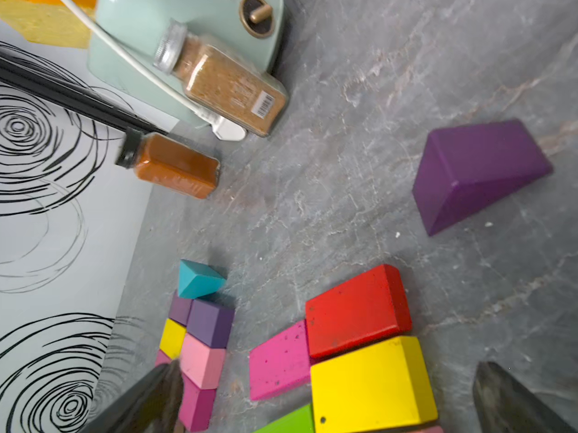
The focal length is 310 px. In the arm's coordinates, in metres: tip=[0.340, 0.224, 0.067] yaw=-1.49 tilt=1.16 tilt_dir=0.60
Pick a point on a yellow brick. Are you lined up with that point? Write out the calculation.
Yellow brick: at (372, 387)
Going straight down, the gripper lands at: (430, 374)
Offset right in the image ≈ -0.024 m
Offset up in the image ≈ -0.005 m
Image right, in the arm's axes = (cos(yaw), sin(yaw)) = (cos(-1.49), sin(-1.49)) = (0.081, -0.997)
Image up, in the arm's axes = (-sin(yaw), cos(yaw)) = (0.997, 0.081)
Move = offset right × image right + offset up × image up = -0.024 × (0.081, -0.997) + (-0.005) × (0.997, 0.081) = (-0.007, 0.024) m
Goal = tip + move = (0.340, 0.224) + (-0.007, 0.024) = (0.333, 0.248) m
Distance to move = √((-0.007)² + 0.024²) = 0.025 m
Lined up (within 0.02 m)? 0.025 ≥ 0.02, so no
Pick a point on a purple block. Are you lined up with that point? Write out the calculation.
Purple block: at (481, 161)
Going straight down, the gripper lands at: (430, 374)
Offset right in the image ≈ 0.043 m
Offset up in the image ≈ 0.072 m
Image right, in the arm's axes = (cos(yaw), sin(yaw)) = (cos(-1.49), sin(-1.49)) = (0.081, -0.997)
Image up, in the arm's axes = (-sin(yaw), cos(yaw)) = (0.997, 0.081)
Move = offset right × image right + offset up × image up = 0.043 × (0.081, -0.997) + 0.072 × (0.997, 0.081) = (0.075, -0.037) m
Goal = tip + move = (0.340, 0.224) + (0.075, -0.037) = (0.415, 0.187) m
Distance to move = √(0.075² + (-0.037)²) = 0.084 m
Lined up (within 0.02 m)? 0.084 ≥ 0.02, so no
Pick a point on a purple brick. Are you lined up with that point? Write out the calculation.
Purple brick: at (180, 307)
Going straight down, the gripper lands at: (430, 374)
Offset right in the image ≈ -0.277 m
Offset up in the image ≈ 0.053 m
Image right, in the arm's axes = (cos(yaw), sin(yaw)) = (cos(-1.49), sin(-1.49)) = (0.081, -0.997)
Image up, in the arm's axes = (-sin(yaw), cos(yaw)) = (0.997, 0.081)
Move = offset right × image right + offset up × image up = -0.277 × (0.081, -0.997) + 0.053 × (0.997, 0.081) = (0.030, 0.280) m
Goal = tip + move = (0.340, 0.224) + (0.030, 0.280) = (0.370, 0.504) m
Distance to move = √(0.030² + 0.280²) = 0.282 m
Lined up (within 0.02 m)? 0.282 ≥ 0.02, so no
